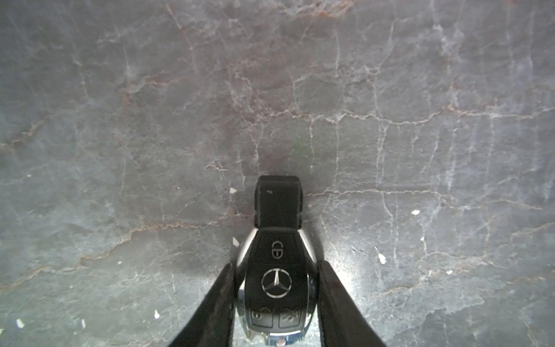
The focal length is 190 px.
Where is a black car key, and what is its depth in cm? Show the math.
Position in the image: (276, 280)
Edges: (237, 261), (316, 261)
Span in pixels = 316 - 237 = 79 px
Physical span ≈ 3.4 cm
Depth = focal length * physical span / span in pixels = 190 * 3.4 / 79 = 8.2 cm
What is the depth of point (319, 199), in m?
0.09
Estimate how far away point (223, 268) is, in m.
0.09
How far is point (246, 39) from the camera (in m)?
0.08
